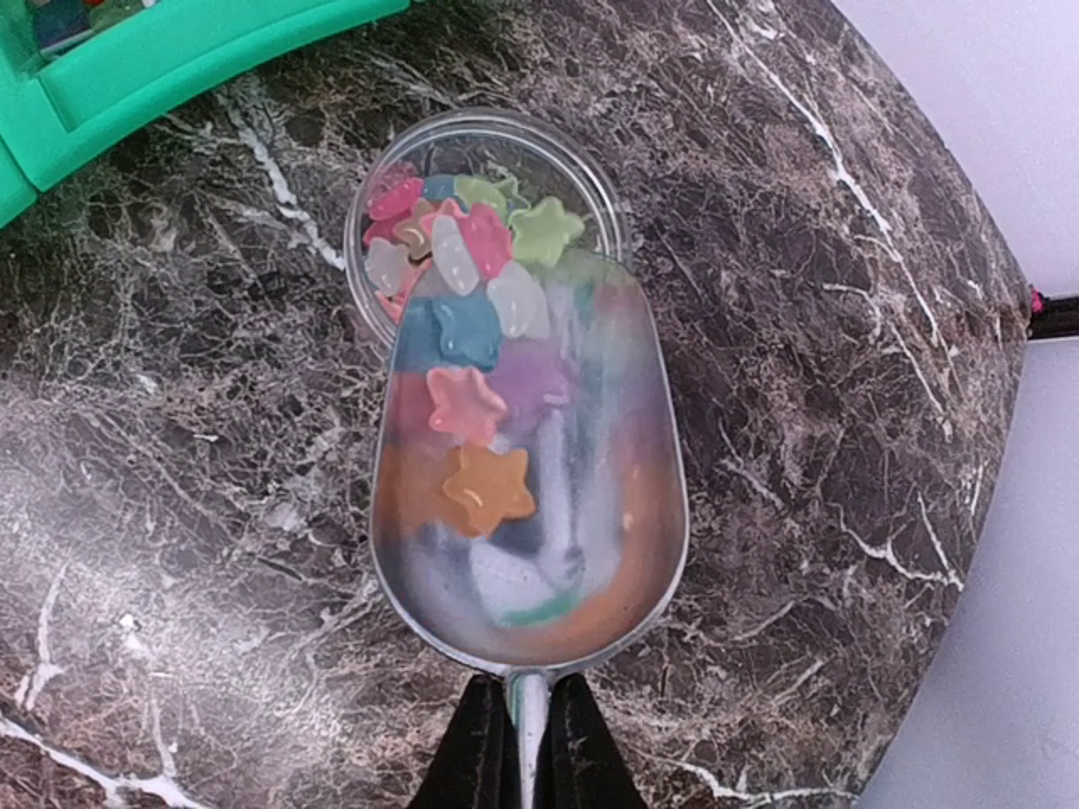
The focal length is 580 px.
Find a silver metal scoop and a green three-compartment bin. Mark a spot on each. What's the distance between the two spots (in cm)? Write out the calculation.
Silver metal scoop: pixel (530, 599), depth ≈ 9.8 cm
Green three-compartment bin: pixel (69, 108), depth ≈ 9.9 cm
Gap across the image ≈ 15.7 cm
Depth gap = 9.9 − 9.8 = 0.1 cm
Distance = √(gap across the image² + depth gap²) = √(15.7² + 0.1²) = 15.7 cm
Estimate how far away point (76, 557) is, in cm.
16.2
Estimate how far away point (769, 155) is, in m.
0.271
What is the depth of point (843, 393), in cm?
28.4
